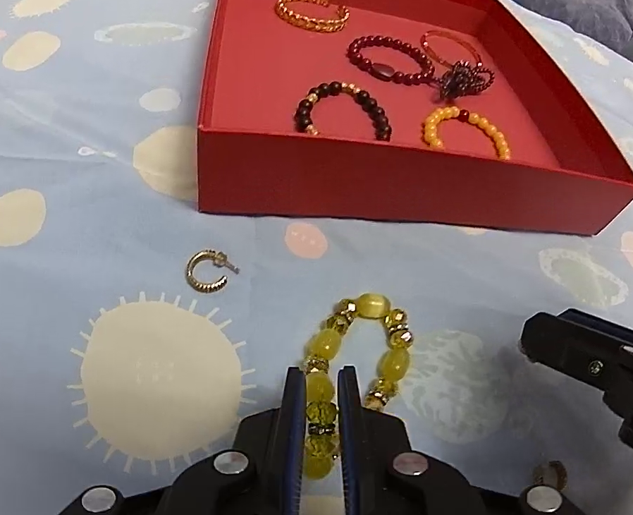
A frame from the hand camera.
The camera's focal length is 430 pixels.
1. How far does pixel (321, 384) lie from the point of view of this shot? Round it. Use a full sentence.
The z-distance from the camera to pixel (321, 384) is 13 cm.
2. How far does pixel (396, 65) lie from the point of view of this shot? Round it. Use a full sentence.
The z-distance from the camera to pixel (396, 65) is 29 cm.
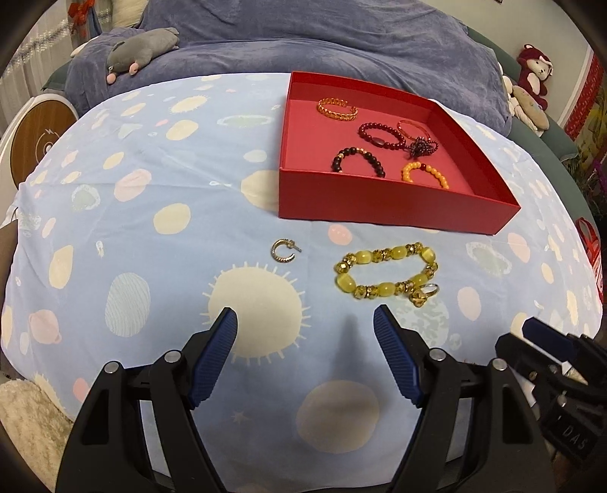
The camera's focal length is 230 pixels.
3. How far does pixel (145, 276) lie from the point of view of this shot? Round it. Use a full sentence.
The z-distance from the camera to pixel (145, 276) is 14 cm.
4. How far does pixel (465, 391) lie from the point of view of this shot? Round it. Use a full sentence.
The z-distance from the camera to pixel (465, 391) is 6 cm.
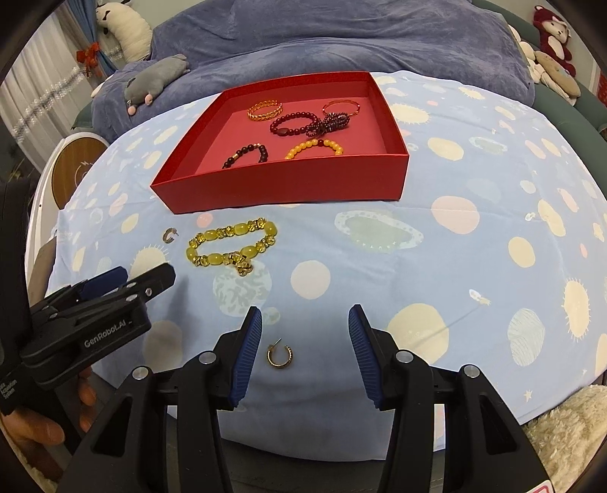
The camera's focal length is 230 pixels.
5. How far does pixel (244, 96) lie from the point of view of this shot? Round it. Use a full sentence.
The z-distance from the camera to pixel (244, 96) is 32 cm.
6. How far does pixel (475, 105) lie from the point of view of this shot? Round it. Use a full sentence.
The z-distance from the camera to pixel (475, 105) is 28 cm.
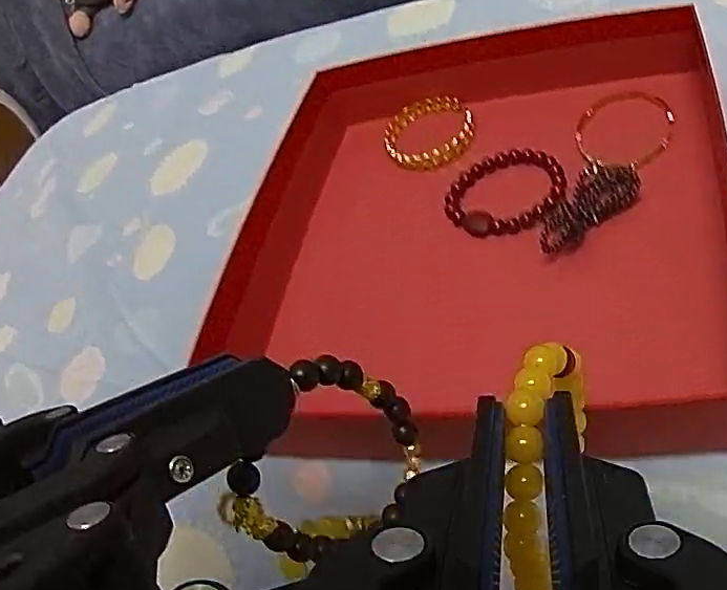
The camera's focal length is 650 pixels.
7. How far does pixel (84, 149) lie from the point of view of this shot? Round it. Use a full sentence.
The z-distance from the camera to pixel (84, 149) is 65 cm.
8. How far does pixel (202, 217) lie from the point of view of this shot? Round it. Use a full sentence.
The z-distance from the camera to pixel (202, 217) is 46 cm.
